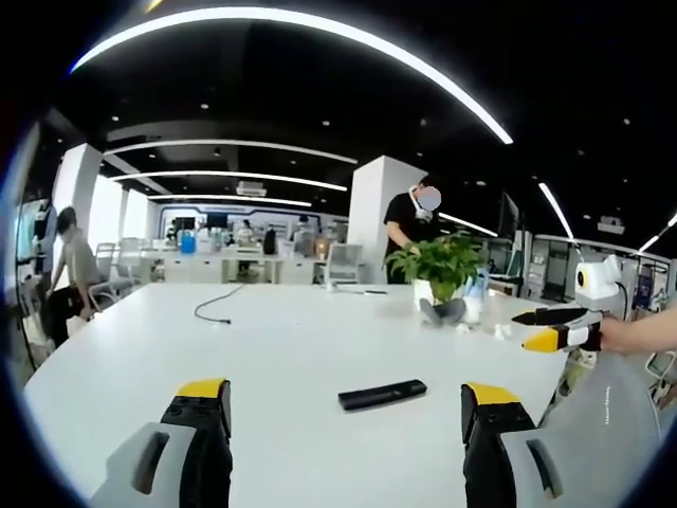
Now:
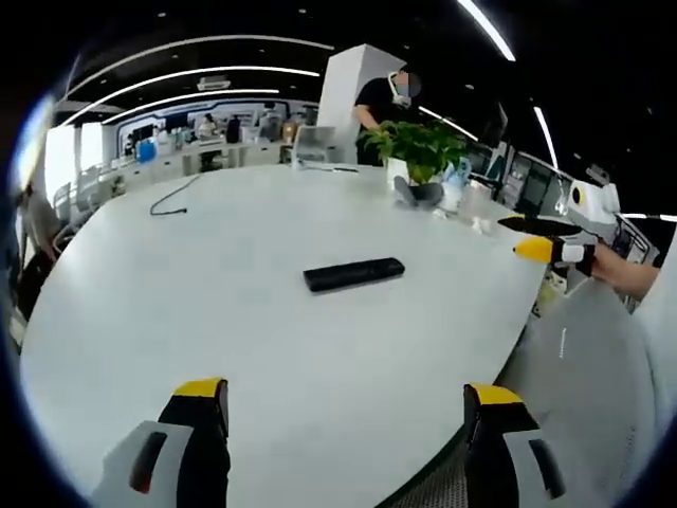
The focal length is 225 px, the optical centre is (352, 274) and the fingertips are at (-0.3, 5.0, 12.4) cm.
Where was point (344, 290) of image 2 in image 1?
[374, 409]
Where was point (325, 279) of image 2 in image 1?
[357, 400]
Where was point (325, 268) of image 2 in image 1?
[357, 391]
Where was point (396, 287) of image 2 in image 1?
[419, 406]
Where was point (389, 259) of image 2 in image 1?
[414, 381]
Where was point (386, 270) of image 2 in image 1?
[411, 390]
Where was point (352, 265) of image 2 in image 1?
[381, 388]
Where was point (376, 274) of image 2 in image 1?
[401, 394]
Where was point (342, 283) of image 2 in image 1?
[372, 402]
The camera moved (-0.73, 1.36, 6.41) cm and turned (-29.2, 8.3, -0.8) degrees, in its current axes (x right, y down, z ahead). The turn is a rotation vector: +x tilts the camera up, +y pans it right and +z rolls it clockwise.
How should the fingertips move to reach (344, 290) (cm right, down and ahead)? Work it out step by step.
In image 1: (374, 409)
Lens distortion: too large to triangulate
Depth by eye ≈ 29.4 cm
Right of the camera = (x - centre x) * depth / focal length = (344 - 352) * 29.4 / 225 = -1.0 cm
Down from the camera = (y - centre y) * depth / focal length = (290 - 274) * 29.4 / 225 = 2.1 cm
From the fingertips = (right, down, depth) - fingertips = (-1.0, 2.1, 29.4) - (-0.3, 5.0, 12.4) = (-0.7, -2.9, 17.0) cm
Would the fingertips close on that exact spot? no
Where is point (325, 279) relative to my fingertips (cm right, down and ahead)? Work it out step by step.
In image 1: (357, 400)
Lens distortion: too large to triangulate
Depth by eye ≈ 28.4 cm
Right of the camera = (x - centre x) * depth / focal length = (325 - 352) * 28.4 / 225 = -3.4 cm
Down from the camera = (y - centre y) * depth / focal length = (279 - 274) * 28.4 / 225 = 0.6 cm
From the fingertips = (right, down, depth) - fingertips = (-3.4, 0.6, 28.4) - (-0.3, 5.0, 12.4) = (-3.1, -4.4, 16.0) cm
Would the fingertips close on that exact spot? no
